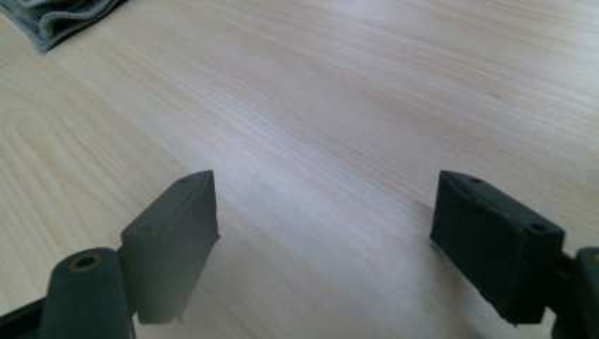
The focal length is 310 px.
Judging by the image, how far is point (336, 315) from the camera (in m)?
0.097

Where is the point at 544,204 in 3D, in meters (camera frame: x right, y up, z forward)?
(0.085, -0.012, 0.106)

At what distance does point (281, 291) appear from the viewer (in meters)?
0.103

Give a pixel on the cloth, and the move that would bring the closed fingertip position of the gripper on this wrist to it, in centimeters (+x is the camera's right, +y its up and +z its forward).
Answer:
(57, 17), offset (-15.4, 9.7, 7.1)

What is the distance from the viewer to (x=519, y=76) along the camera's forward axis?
13.3cm

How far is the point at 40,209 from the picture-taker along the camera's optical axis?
131 mm

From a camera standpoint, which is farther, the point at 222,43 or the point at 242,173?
the point at 222,43

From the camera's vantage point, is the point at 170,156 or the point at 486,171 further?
the point at 170,156

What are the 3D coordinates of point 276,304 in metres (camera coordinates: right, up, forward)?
(-0.008, -0.045, 0.101)

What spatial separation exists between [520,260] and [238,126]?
4.48 inches

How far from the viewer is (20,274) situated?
0.118 m

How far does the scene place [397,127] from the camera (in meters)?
0.129

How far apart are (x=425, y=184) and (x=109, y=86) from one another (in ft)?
0.548

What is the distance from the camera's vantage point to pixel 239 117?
0.143 m

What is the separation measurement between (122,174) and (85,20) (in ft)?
0.414

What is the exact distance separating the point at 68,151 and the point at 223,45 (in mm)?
94

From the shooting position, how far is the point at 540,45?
140mm

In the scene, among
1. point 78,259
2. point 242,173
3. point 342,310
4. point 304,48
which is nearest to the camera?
point 78,259
